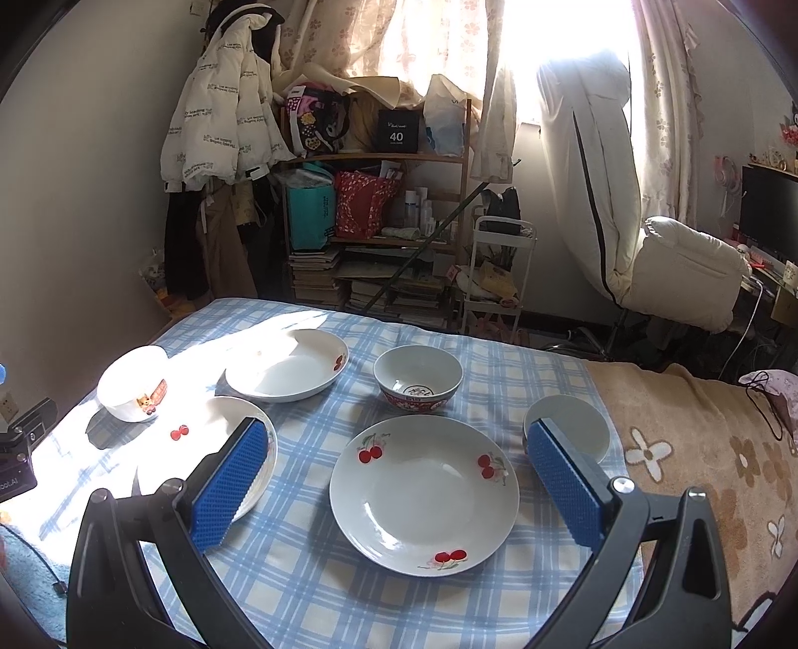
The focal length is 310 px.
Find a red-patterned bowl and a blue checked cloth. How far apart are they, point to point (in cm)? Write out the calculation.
Red-patterned bowl: pixel (417, 378), depth: about 43.2 cm
Blue checked cloth: pixel (309, 574), depth: about 20.6 cm
Offset in the image plane: about 18.7 cm
Depth offset = 43.2 - 20.6 = 22.6 cm
Distance = sqrt(offset in the image plane^2 + depth offset^2) = sqrt(18.7^2 + 22.6^2) = 29.3 cm
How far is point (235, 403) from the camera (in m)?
0.35
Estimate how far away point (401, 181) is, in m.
1.10
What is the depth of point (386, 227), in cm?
114.7
